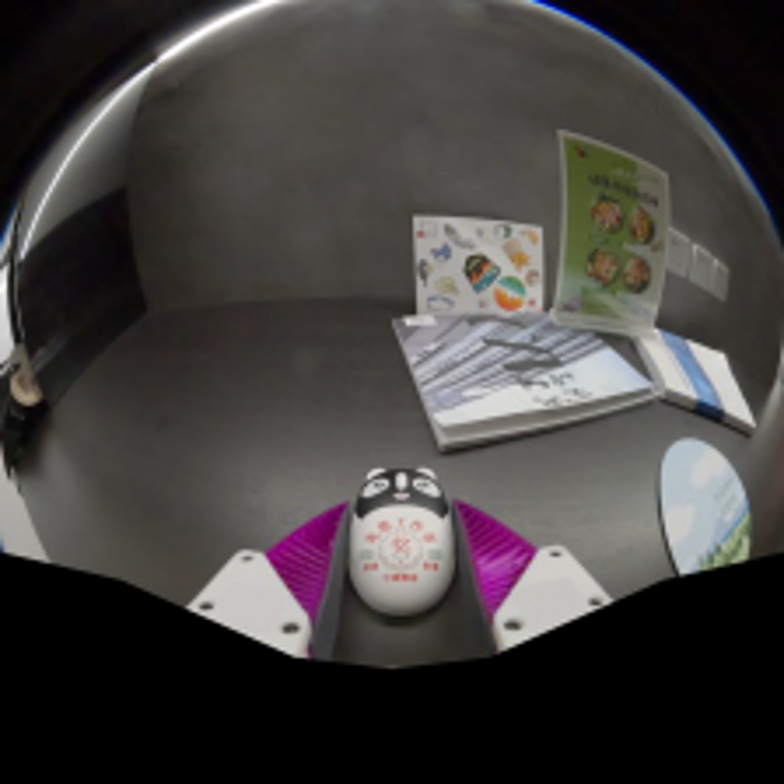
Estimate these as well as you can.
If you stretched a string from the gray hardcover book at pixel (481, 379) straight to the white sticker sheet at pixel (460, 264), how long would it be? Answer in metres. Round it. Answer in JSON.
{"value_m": 0.21}
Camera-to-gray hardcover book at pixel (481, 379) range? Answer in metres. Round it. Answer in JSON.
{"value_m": 0.30}
